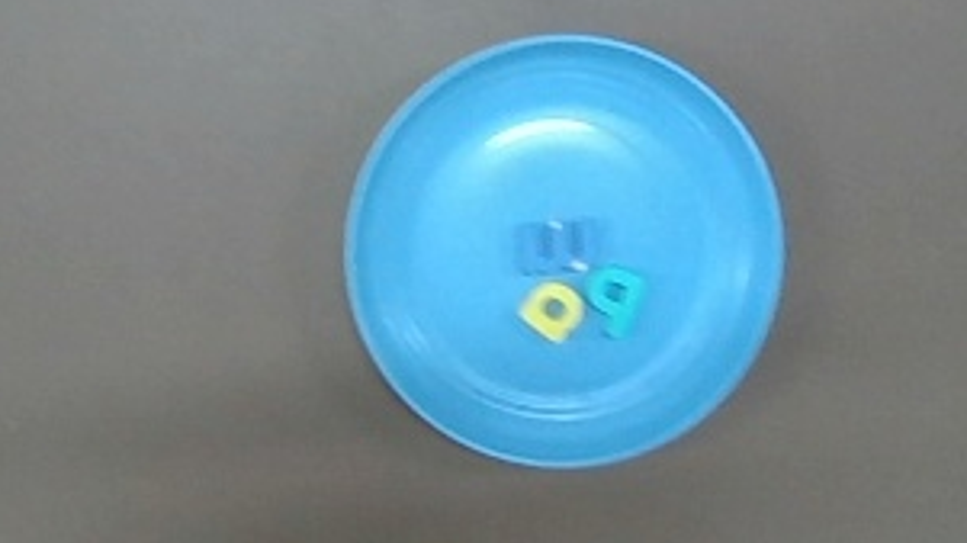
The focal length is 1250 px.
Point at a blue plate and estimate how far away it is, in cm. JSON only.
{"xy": [560, 236], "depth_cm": 58.0}
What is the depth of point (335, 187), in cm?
58.7
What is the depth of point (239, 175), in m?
0.586
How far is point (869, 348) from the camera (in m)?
0.594
